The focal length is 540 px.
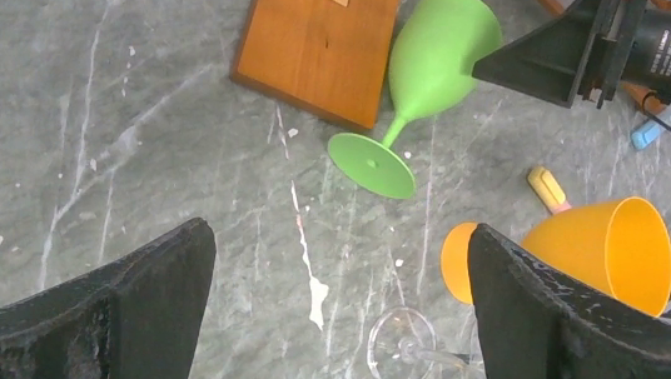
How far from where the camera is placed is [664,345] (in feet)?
0.215

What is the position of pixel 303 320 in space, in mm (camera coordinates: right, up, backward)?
(-23, -97, -408)

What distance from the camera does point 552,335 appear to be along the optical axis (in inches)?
3.27

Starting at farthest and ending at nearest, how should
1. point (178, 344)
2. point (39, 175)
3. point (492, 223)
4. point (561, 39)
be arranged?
1. point (492, 223)
2. point (561, 39)
3. point (39, 175)
4. point (178, 344)

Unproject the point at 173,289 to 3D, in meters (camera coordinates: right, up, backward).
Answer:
(-0.034, -0.021, -0.118)

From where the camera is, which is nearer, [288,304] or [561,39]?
[561,39]

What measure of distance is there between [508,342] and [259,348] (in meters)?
0.305

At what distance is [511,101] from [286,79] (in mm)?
269

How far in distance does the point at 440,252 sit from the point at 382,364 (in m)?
0.110

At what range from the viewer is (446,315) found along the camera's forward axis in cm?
47.7

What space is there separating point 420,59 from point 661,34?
0.171 metres

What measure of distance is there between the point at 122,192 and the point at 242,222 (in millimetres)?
83

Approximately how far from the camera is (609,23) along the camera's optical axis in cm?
33.9

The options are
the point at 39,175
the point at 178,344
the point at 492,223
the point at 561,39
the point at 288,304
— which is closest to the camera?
the point at 178,344

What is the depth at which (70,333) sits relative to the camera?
0.078 metres

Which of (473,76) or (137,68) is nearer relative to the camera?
(137,68)

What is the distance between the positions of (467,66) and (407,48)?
51mm

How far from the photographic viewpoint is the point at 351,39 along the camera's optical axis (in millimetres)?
436

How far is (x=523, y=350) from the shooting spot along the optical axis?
9.8 centimetres

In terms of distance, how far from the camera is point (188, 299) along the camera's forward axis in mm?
128

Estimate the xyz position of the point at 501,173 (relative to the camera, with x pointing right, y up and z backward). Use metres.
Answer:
(0.167, 0.017, -0.534)

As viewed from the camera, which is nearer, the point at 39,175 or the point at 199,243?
the point at 199,243

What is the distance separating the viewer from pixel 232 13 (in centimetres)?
40.8
